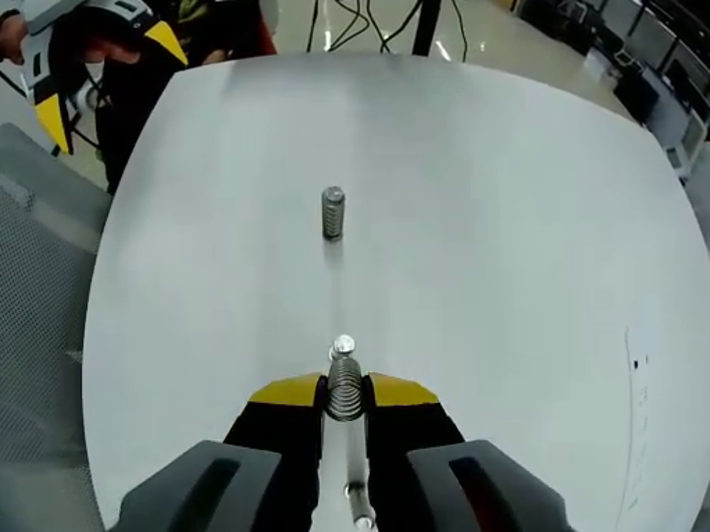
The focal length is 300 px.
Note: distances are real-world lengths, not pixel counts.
Measured point to point, the point at (480, 132) and the point at (331, 499) are 39.5cm apart.
The image puts the point at (480, 132) at a depth of 30.7cm.
Measured from the camera, the point at (556, 222) is 26.8cm away.
Looking through the camera, the point at (331, 499) is about 16.3cm away.
The camera's distance to the point at (267, 197) comes out to 24.7cm.
